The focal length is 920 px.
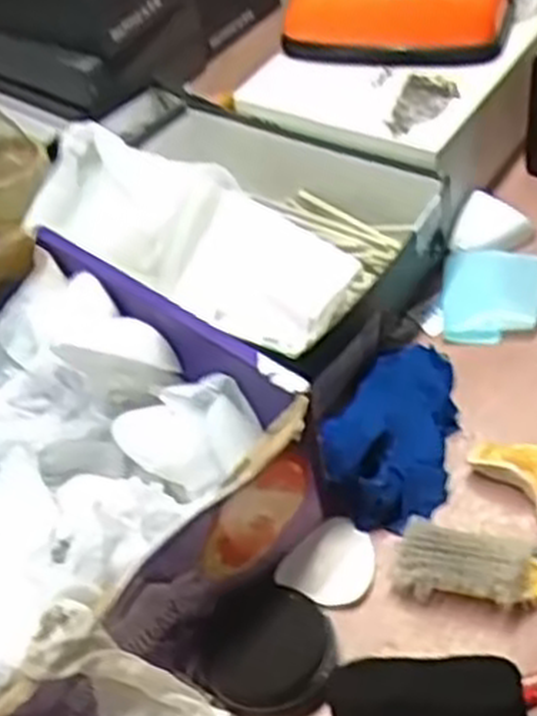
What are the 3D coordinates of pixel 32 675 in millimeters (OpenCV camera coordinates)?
(-131, 176, 510)

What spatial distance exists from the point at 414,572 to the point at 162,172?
0.435m

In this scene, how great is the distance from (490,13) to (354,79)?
0.137m

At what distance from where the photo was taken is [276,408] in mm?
641

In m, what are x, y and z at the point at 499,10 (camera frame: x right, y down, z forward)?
(0.218, -0.318, 0.902)

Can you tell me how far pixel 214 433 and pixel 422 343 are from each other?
0.235m

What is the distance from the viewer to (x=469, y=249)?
884 millimetres

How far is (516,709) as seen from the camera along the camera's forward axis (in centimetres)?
53.2

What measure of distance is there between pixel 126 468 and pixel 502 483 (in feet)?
0.944

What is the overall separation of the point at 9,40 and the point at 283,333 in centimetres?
47.1

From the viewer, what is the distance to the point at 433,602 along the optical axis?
2.132 ft

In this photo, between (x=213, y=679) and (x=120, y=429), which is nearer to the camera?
(x=213, y=679)

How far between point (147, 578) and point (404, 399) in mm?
284

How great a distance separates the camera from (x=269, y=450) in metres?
0.606

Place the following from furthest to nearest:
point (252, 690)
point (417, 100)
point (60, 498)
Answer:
point (417, 100), point (60, 498), point (252, 690)

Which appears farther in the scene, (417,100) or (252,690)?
(417,100)

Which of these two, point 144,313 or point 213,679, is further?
point 144,313

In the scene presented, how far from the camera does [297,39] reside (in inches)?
37.41

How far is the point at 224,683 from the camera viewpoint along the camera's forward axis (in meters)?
0.609

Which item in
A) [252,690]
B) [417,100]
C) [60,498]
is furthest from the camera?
[417,100]

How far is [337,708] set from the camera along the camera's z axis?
1.874 feet

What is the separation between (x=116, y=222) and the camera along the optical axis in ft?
2.850

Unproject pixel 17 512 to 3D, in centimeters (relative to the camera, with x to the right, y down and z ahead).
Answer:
(-16.9, 10.7, 64.6)
